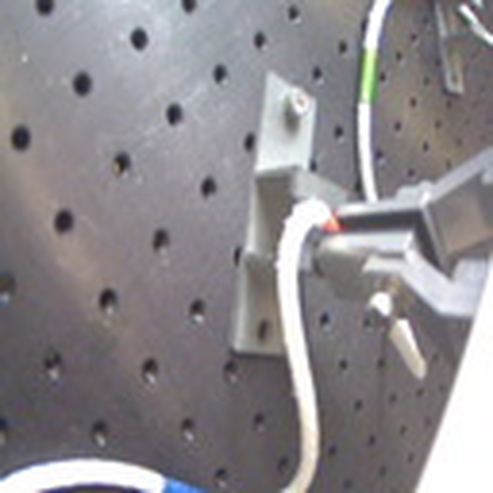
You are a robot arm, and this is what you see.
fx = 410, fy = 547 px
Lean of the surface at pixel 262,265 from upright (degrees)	2
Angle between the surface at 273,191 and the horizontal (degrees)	89
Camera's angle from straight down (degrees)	36
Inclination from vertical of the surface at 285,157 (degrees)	89
